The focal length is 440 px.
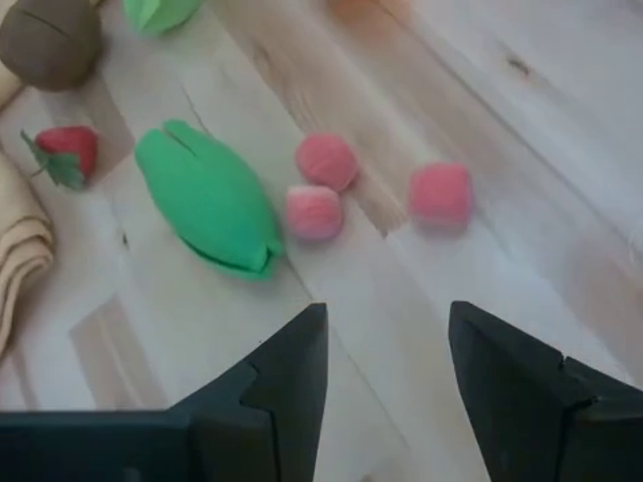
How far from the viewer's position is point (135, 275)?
25.2 centimetres

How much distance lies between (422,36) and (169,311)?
198mm

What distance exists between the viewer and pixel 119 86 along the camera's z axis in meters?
0.298

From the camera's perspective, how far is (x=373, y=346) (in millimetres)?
195

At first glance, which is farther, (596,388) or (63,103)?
(63,103)

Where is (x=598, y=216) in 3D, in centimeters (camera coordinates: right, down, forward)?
(11.6, -1.0, 17.5)

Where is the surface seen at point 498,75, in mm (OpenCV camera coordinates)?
(86, -80, 206)

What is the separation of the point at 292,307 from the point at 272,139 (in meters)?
0.094

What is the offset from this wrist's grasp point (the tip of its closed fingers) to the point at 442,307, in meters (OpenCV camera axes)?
(0.036, 0.010, 0.080)

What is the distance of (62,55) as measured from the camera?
0.283 metres

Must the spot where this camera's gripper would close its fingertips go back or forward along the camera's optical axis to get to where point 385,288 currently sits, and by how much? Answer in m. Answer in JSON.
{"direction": "forward", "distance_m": 0.091}

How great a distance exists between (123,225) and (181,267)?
0.052 metres

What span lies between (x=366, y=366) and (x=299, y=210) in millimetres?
76

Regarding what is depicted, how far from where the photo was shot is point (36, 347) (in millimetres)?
264

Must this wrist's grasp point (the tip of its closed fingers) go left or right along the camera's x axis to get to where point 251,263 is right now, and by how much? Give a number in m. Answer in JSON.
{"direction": "left", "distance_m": 0.049}

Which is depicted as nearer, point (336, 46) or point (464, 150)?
point (464, 150)

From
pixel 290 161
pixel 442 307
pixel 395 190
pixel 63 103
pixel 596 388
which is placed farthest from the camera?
pixel 63 103

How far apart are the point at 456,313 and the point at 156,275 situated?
19.2cm

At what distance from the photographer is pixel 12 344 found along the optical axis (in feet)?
0.891

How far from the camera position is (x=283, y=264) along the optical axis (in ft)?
0.725

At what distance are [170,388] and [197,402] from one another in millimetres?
183

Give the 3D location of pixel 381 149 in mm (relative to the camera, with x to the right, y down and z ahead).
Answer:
(30, -46, 218)

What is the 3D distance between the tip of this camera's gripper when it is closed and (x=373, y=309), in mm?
92

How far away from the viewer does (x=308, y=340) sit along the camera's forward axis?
0.269ft

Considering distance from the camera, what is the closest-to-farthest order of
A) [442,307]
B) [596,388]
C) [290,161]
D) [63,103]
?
[596,388] < [442,307] < [290,161] < [63,103]

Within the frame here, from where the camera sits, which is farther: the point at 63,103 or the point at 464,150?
the point at 63,103

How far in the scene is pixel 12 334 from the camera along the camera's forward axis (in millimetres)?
274
